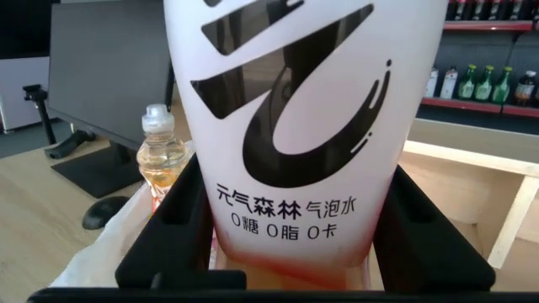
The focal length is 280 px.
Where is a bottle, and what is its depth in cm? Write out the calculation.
Pixel: (162, 155)
Edge pixels: (138, 162), (185, 147)
Size in pixels = sqrt((185 - 138)^2 + (162 - 147)^2) = 49 px
Physical size ≈ 5.9 cm
Depth = focal length * physical size / size in pixels = 280 * 5.9 / 49 = 33.7 cm
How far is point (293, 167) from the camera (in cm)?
6.6
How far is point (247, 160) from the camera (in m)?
0.067
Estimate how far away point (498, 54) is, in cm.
156.4
